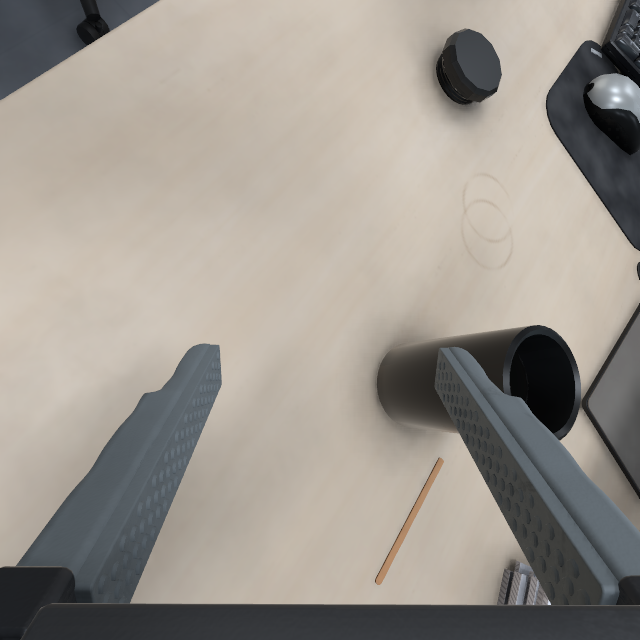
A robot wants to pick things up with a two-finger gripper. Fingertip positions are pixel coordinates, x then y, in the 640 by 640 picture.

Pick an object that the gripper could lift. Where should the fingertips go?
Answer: [[435, 35], [485, 113]]

